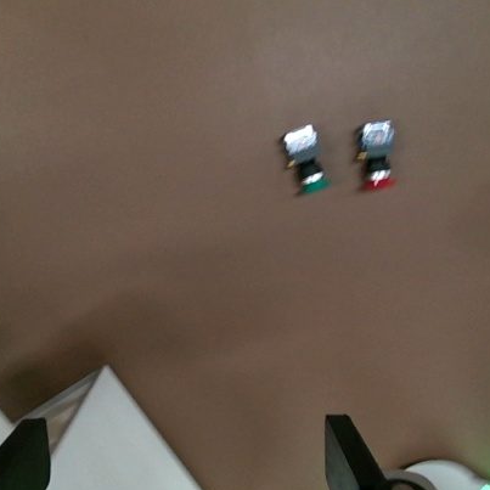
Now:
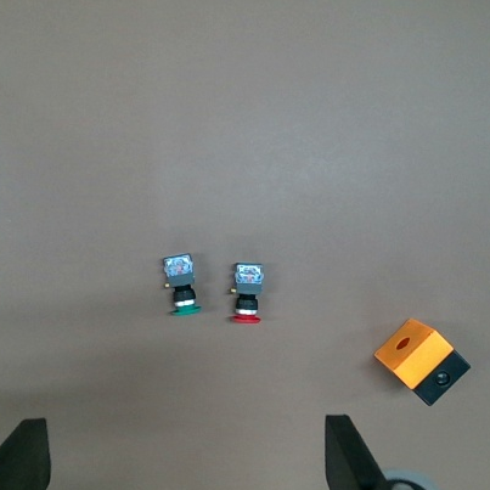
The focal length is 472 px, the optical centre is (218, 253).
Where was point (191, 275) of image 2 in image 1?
[315, 147]
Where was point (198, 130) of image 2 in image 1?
out of view
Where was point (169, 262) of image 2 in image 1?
[290, 138]
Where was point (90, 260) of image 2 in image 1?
[205, 155]
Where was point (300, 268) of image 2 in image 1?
[429, 118]
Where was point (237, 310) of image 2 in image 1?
[368, 176]
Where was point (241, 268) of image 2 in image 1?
[368, 129]
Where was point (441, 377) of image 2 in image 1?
out of view
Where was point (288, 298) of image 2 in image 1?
[420, 154]
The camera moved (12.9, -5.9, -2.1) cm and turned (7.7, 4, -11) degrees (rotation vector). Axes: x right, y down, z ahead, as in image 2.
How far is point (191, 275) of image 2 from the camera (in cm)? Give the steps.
Match in image 1: (315, 147)
Lens distortion: small
With the camera's turn undone = (315, 147) rotated by (-7.7, -4, 11) degrees = (292, 229)
Disparity in x = 292 - 191 = 101 px
Pixels from centre = 292 - 218 = 74 px
Depth = (focal length * move right - pixels from centre * move ahead) / disparity = (472 * 12.9 - 74 * (-2.1)) / 101 = (6088.8 - (-155.4)) / 101 = 6244.2 / 101 = 61.8 cm
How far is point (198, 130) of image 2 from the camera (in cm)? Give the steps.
Match in image 1: out of view, so can't triangulate
Depth by eye ~ 61.8 cm
